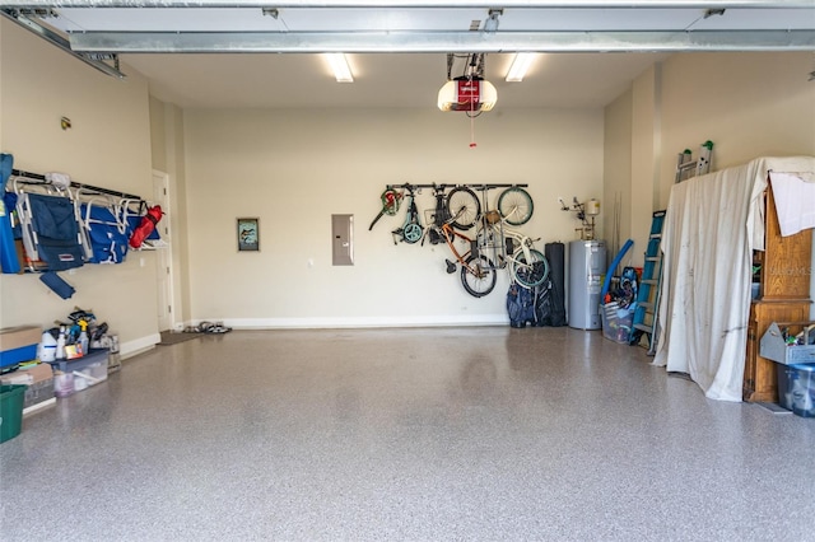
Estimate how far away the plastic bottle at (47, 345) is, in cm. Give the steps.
Endpoints: (49, 331), (45, 362)
Real size ~ 27.7 cm
Size in pixels = sqrt((49 - 45)**2 + (362 - 331)**2) = 31 px
Focal length ~ 400 px
Depth = focal length * real size / size in pixels = 400 * 27.7 / 31 = 357.4 cm
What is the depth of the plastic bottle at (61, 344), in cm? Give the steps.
Endpoints: (62, 325), (59, 359)
Real size ~ 30.7 cm
Size in pixels = sqrt((62 - 59)**2 + (359 - 325)**2) = 34 px
Depth = focal length * real size / size in pixels = 400 * 30.7 / 34 = 361.2 cm
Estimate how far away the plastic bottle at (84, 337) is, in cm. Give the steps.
Endpoints: (83, 319), (84, 355)
Real size ~ 35.2 cm
Size in pixels = sqrt((84 - 83)**2 + (355 - 319)**2) = 36 px
Depth = focal length * real size / size in pixels = 400 * 35.2 / 36 = 391.1 cm
